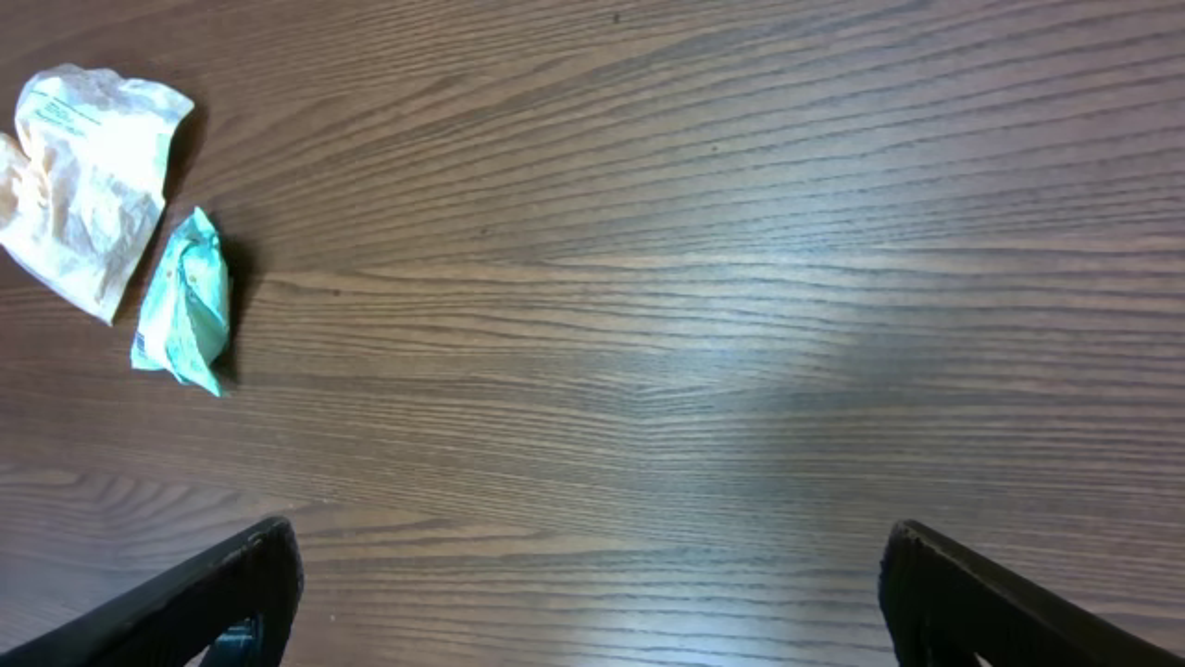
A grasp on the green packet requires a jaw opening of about 0.054 m.
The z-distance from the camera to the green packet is 0.414 m.
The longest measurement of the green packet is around 0.114 m.
